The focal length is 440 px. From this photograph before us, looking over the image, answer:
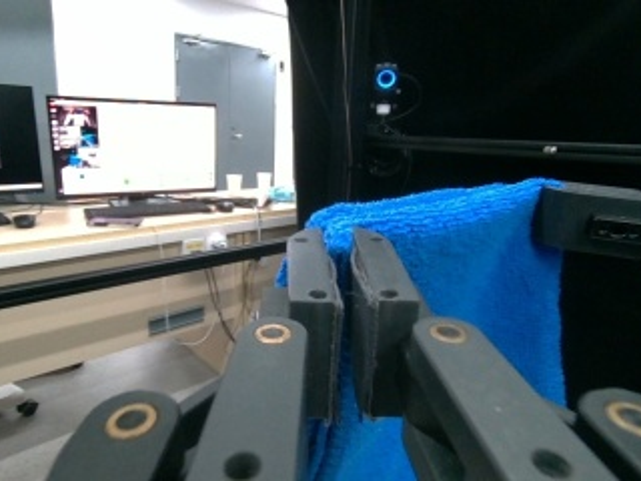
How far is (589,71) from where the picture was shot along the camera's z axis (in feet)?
3.388

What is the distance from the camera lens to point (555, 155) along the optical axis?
1.057m

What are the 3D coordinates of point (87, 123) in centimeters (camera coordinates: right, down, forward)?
(-82.6, -41.6, 148.1)

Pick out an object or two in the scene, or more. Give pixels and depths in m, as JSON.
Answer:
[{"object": "towel", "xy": [467, 271], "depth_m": 0.167}]

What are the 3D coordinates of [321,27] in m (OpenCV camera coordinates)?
(0.002, -0.646, 1.315)

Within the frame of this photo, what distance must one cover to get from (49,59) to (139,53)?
9.033 feet

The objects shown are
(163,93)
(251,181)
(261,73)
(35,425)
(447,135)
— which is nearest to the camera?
(447,135)

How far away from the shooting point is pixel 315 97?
1.373 meters

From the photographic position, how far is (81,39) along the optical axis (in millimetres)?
3649

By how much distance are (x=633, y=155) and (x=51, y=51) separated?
1872 millimetres

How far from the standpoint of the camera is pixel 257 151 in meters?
5.250

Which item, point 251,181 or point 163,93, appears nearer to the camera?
point 251,181

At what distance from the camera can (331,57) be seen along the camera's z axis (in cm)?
136.4

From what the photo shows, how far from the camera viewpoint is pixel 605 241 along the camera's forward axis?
0.576 ft

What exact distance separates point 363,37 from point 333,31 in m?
0.094

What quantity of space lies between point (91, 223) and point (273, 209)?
0.662 m

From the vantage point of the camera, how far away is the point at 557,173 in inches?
43.24

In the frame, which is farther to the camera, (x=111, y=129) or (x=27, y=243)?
(x=111, y=129)
